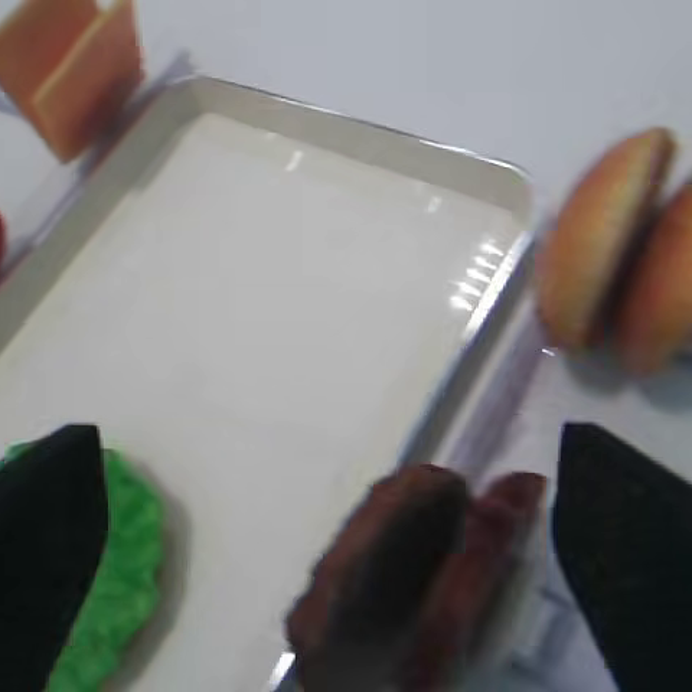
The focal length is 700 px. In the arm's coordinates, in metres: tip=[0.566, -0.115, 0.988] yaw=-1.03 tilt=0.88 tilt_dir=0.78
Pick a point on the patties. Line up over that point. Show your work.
Patties: at (421, 584)
Going straight down, the gripper lands at: (425, 565)
Gap right in the picture ≈ -0.002 m
Gap up in the picture ≈ -0.006 m
Picture right, in the arm's axes = (cos(yaw), sin(yaw)) = (cos(-1.03), sin(-1.03)) = (0.515, -0.857)
Picture up, in the arm's axes = (-sin(yaw), cos(yaw)) = (0.857, 0.515)
Move = gap right × picture right + gap up × picture up = -0.002 × (0.515, -0.857) + (-0.006) × (0.857, 0.515) = (-0.006, -0.001) m
Target = tip + move = (0.566, -0.115) + (-0.006, -0.001) = (0.560, -0.116) m
Distance to move = √((-0.006)² + (-0.001)²) = 0.006 m
Lined up before moving (within 0.02 m)? 0.006 < 0.02, so yes
